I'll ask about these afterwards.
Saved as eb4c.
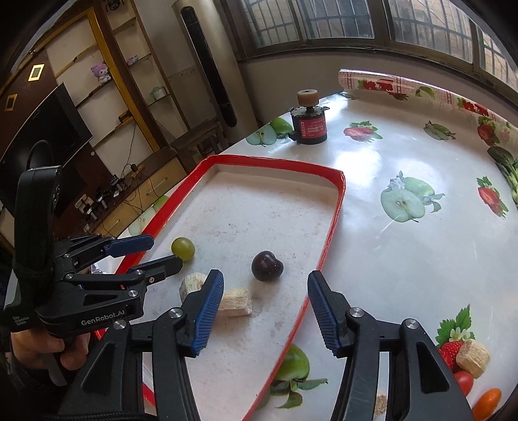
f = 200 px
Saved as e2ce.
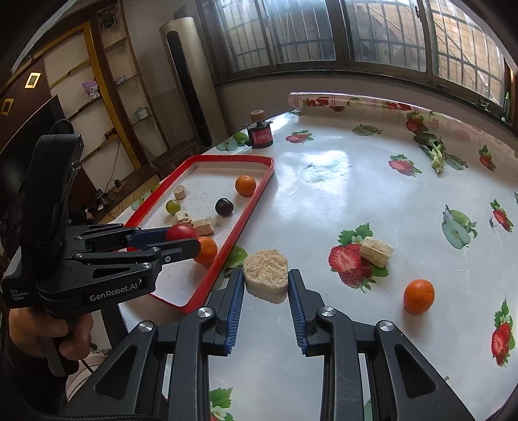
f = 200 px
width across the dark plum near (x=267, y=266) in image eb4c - 2.7 centimeters
